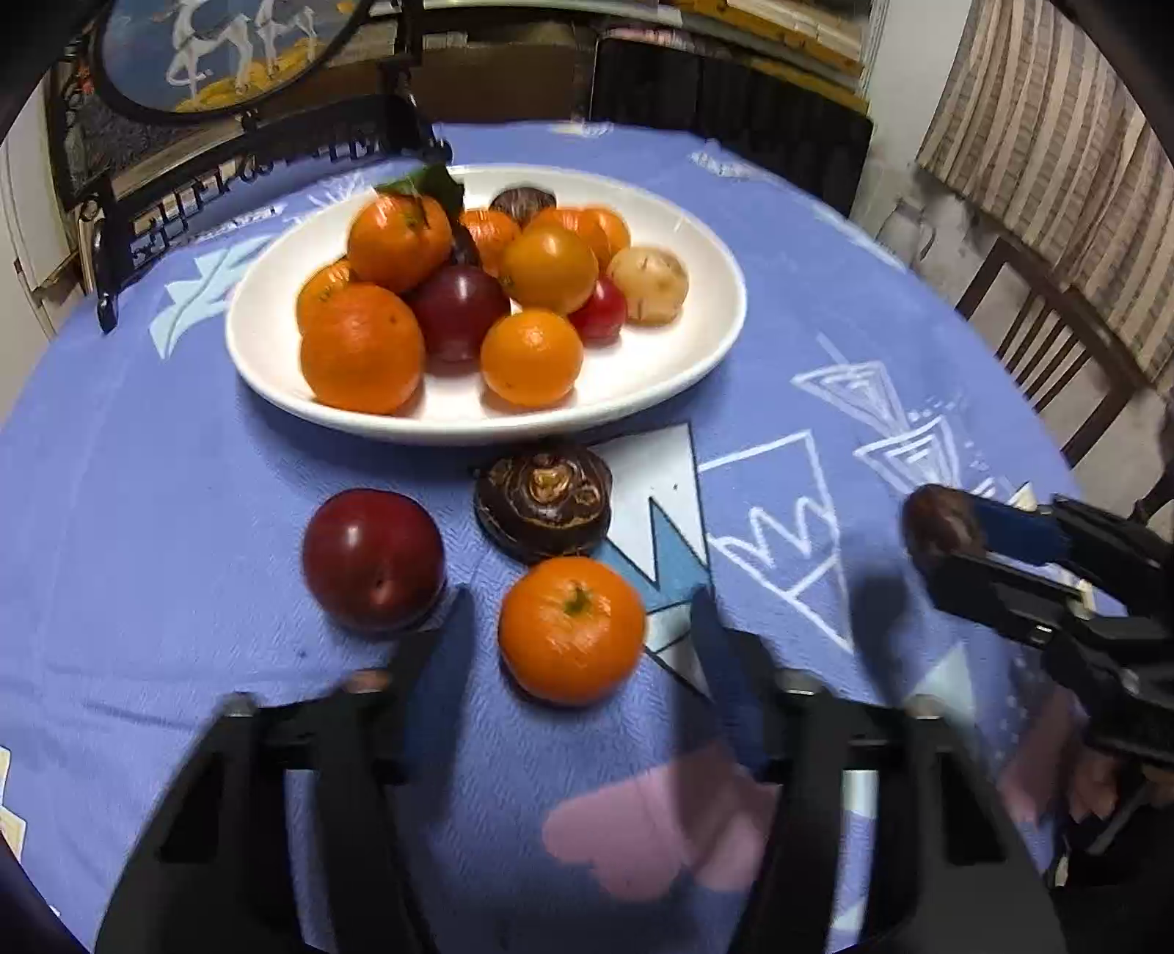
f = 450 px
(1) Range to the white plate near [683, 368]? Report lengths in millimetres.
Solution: That's 160 millimetres.
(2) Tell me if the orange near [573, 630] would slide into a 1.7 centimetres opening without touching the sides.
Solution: no
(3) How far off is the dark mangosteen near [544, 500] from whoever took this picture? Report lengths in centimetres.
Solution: 12.9 centimetres or so.
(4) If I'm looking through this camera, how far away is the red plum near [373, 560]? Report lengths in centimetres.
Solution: That's 9.9 centimetres.
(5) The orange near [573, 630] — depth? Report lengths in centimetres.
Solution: The depth is 10.0 centimetres.
